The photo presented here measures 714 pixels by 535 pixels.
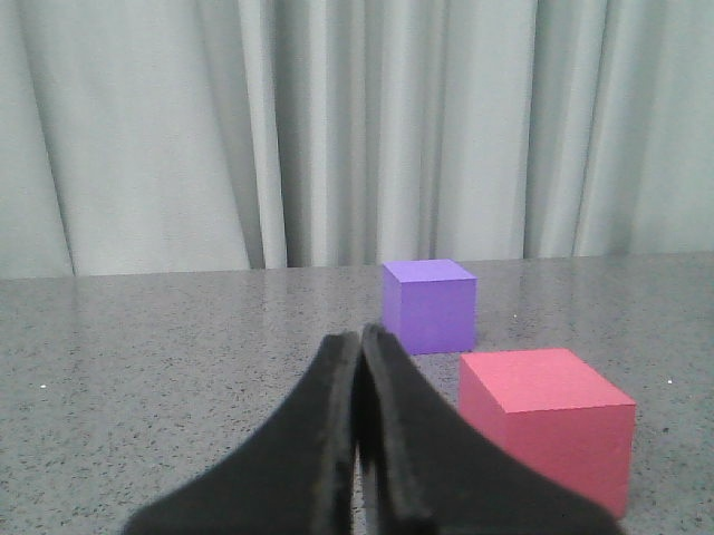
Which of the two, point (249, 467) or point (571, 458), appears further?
point (571, 458)

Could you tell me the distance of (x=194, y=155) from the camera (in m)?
0.63

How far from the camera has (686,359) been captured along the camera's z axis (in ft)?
1.37

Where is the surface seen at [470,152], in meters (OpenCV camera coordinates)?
(0.141, -0.114, 0.688)

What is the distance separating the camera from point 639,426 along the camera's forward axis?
32.9 cm

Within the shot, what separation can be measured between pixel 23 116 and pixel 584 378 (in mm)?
603

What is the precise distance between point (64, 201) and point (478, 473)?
2.186ft

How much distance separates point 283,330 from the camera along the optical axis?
476 mm

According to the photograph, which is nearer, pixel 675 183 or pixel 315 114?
pixel 315 114

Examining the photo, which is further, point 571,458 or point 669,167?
point 669,167

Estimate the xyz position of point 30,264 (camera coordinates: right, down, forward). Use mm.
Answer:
(-374, 25, 631)

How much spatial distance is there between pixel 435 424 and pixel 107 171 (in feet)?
2.07

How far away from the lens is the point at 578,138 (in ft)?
2.28

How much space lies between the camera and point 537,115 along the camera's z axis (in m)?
0.70

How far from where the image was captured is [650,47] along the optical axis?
27.23 inches

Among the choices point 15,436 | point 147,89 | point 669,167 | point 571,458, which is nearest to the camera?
point 571,458

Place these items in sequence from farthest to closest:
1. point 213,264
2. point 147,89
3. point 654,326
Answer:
point 213,264
point 147,89
point 654,326

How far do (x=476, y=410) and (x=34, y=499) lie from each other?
21.8 centimetres

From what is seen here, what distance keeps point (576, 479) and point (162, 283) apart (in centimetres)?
48.6

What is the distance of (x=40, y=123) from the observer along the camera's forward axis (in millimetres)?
603

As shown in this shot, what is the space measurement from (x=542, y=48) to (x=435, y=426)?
68.9cm

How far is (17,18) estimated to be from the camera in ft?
1.88

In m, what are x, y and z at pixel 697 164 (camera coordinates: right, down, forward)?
(0.458, -0.106, 0.743)
